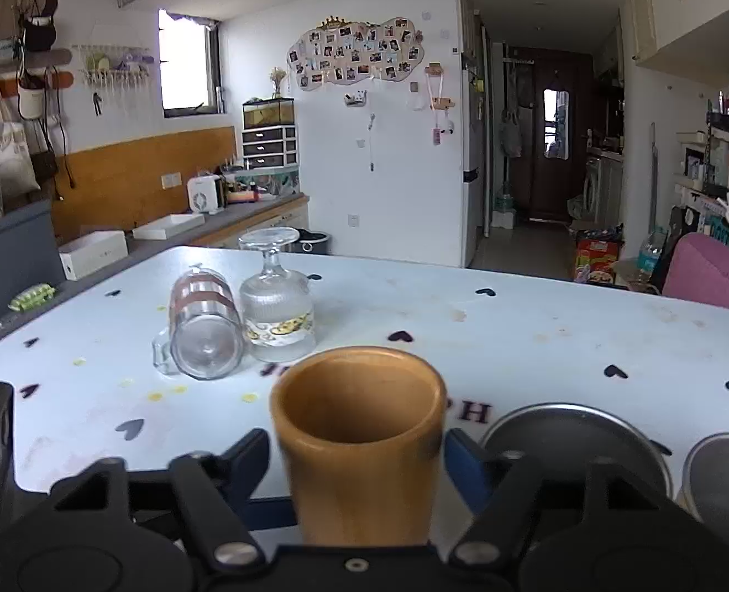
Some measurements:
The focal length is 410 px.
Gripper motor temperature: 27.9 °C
Range to the worktop at (545, 332)? Round it. Reply in plain English.

I'd say 43 cm.

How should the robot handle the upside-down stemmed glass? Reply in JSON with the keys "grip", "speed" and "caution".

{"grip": "gentle, around the bowl", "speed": "slow", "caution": "it is fragile and could tip over or break"}

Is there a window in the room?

Yes, there is.

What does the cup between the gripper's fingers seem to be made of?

It seems to be made of wood.

Between the spot at pixel (210, 37) and the spot at pixel (520, 49), what's closest to the camera? Reply in plain English.

The spot at pixel (210, 37) is closest.

Checking: how far is the wooden cup at (360, 448) from my camera right now? Round it. Reply in plain English.

Looks like 13 cm.

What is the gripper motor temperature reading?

27.9 °C

